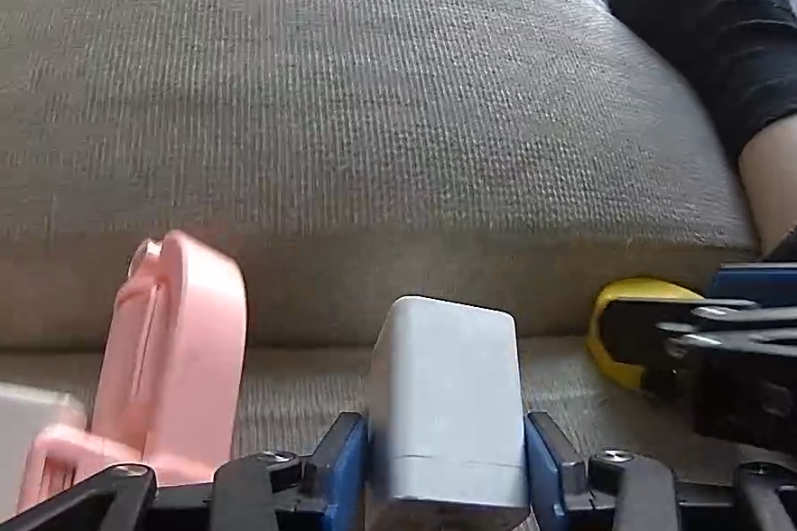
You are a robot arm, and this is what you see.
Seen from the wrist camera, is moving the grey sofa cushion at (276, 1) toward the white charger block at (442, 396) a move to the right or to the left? Right.
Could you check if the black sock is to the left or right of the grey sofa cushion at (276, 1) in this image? Right.
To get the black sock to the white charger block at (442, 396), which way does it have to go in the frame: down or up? Down.
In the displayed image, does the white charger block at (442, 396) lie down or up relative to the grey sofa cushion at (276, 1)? Down.
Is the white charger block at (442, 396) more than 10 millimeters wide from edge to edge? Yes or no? Yes.
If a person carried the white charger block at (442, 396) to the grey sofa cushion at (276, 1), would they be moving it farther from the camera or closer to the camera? Farther.
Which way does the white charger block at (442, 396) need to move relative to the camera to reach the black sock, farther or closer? Farther.
